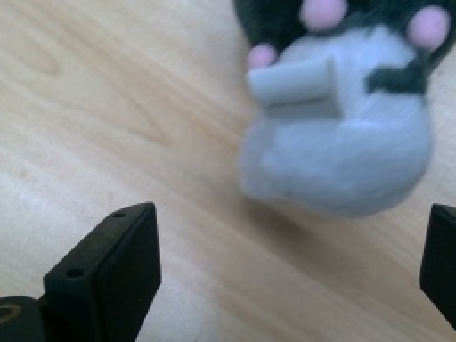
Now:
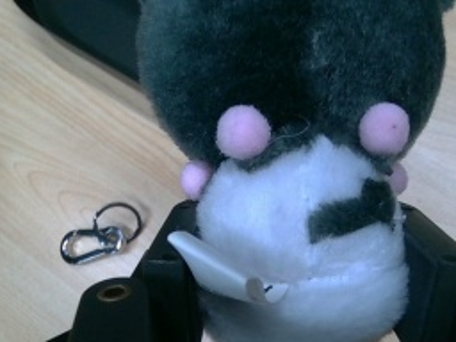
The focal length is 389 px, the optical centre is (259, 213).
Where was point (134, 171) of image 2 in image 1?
out of view
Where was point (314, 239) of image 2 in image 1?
moved
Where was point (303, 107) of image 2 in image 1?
moved
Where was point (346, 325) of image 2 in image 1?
moved
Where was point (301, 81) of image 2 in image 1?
moved
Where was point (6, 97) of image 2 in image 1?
out of view
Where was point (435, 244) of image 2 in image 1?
on the gripper
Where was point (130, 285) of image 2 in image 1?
on the gripper
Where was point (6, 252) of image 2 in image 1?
out of view
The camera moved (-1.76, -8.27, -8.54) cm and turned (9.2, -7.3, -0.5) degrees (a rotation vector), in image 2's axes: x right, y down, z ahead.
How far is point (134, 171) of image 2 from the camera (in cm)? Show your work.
Match in image 1: out of view, so can't triangulate
Depth ≈ 26.4 cm
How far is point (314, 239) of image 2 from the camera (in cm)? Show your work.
Match in image 1: it moved, so can't triangulate
Depth ≈ 7.3 cm
